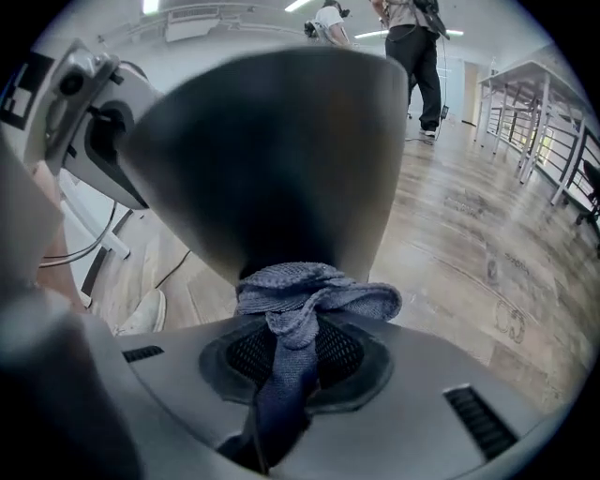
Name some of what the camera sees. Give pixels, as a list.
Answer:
- cloth [309, 290]

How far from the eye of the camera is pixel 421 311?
0.16 metres

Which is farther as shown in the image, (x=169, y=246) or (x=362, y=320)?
(x=169, y=246)

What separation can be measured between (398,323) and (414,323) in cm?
2.6

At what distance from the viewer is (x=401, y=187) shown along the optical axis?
1.239 ft

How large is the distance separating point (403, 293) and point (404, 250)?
0.09m

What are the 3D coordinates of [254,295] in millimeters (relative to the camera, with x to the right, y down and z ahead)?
(-31, 41, 93)

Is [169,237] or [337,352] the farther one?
[169,237]

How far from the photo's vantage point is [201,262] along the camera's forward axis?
0.34m

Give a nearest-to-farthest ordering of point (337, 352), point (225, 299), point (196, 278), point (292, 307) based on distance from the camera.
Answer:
point (337, 352), point (292, 307), point (225, 299), point (196, 278)

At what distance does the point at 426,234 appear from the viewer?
0.24 m

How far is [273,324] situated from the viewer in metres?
0.08

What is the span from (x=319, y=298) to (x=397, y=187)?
45.8 centimetres

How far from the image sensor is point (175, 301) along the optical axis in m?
0.27

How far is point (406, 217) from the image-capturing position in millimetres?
291

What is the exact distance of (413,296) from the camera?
178mm

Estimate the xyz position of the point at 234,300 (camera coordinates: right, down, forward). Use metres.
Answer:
(-0.125, 0.122, 0.250)

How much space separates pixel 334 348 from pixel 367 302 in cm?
3.9
